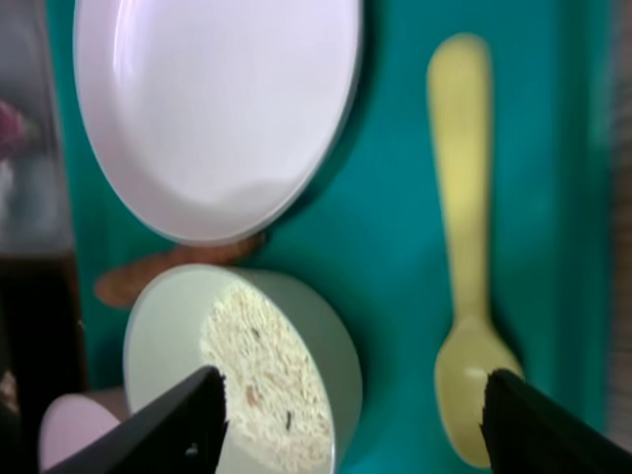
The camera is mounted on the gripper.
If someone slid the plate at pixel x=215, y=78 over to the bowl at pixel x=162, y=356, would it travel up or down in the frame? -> down
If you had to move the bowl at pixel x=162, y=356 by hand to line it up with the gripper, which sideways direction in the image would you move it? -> right
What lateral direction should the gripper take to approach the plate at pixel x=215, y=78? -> left
